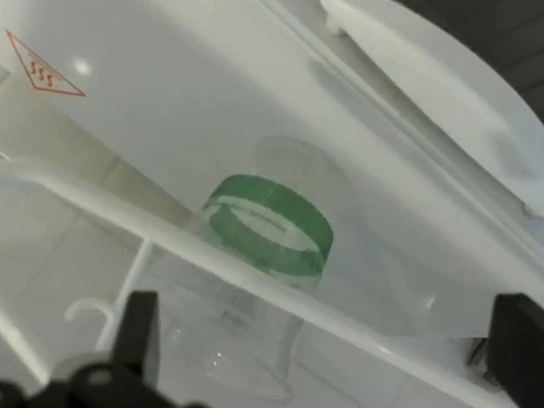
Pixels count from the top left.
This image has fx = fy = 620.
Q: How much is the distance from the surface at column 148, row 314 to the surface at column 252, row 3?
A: Roughly 14.7 centimeters
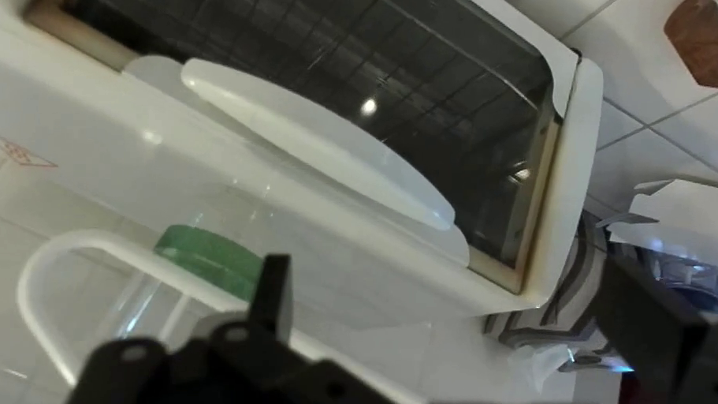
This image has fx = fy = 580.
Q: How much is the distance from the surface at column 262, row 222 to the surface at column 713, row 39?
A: Roughly 28.8 centimeters
